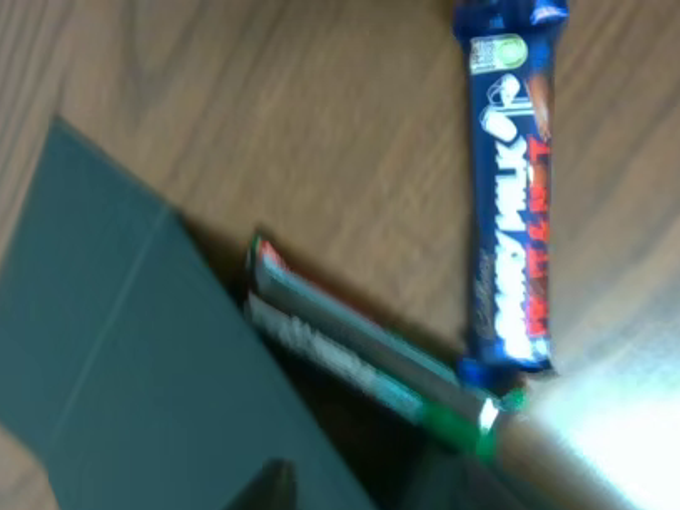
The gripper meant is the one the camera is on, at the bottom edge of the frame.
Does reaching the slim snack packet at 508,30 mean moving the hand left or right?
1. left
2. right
2
